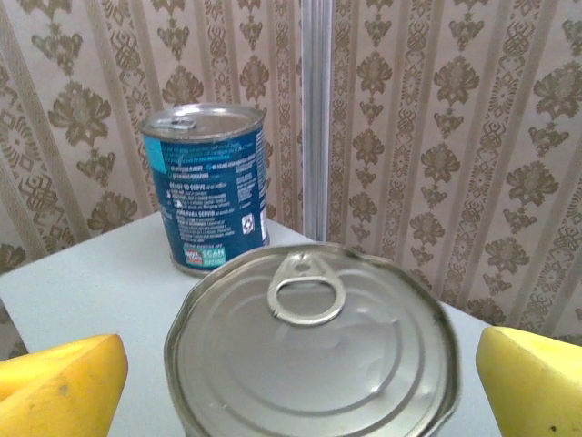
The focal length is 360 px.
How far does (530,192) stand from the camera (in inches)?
21.27

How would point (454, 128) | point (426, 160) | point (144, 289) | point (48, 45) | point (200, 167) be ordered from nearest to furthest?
point (200, 167)
point (144, 289)
point (48, 45)
point (454, 128)
point (426, 160)

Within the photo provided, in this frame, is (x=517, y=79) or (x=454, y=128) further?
(x=454, y=128)

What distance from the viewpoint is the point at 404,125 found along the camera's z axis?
2.054ft

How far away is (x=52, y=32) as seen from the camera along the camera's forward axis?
1.186ft

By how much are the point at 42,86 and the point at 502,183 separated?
24.93 inches

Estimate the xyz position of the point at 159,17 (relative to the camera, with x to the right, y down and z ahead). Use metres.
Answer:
(-0.169, -0.252, 0.439)

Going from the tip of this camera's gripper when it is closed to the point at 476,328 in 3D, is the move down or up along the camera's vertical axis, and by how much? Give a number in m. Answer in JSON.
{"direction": "down", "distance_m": 0.035}

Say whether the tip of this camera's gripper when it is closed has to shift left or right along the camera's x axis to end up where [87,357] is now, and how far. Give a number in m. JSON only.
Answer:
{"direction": "left", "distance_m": 0.049}

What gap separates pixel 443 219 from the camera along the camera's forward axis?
0.652m

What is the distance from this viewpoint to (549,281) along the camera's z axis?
0.575 meters

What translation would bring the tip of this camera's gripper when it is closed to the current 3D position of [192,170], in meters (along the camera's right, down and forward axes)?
(-0.067, -0.065, 0.132)

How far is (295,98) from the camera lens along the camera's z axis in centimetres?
68.3

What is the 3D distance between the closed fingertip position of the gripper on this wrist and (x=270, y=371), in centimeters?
4.3

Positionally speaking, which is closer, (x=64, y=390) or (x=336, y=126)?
(x=64, y=390)

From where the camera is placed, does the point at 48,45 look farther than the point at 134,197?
No

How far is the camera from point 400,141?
0.644m

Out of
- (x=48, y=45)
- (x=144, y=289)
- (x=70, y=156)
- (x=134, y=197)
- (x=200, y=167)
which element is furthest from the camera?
(x=134, y=197)

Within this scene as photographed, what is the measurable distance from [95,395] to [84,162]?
416mm

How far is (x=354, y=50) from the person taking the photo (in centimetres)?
62.9

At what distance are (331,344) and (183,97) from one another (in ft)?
1.506

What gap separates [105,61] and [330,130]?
437mm

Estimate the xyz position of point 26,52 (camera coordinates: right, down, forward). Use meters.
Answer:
(-0.267, -0.167, 0.351)

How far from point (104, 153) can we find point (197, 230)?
0.271 metres

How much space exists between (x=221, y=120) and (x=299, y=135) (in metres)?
0.501

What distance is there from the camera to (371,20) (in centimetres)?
58.8

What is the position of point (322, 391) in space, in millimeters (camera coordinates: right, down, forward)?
(10, 60, 123)
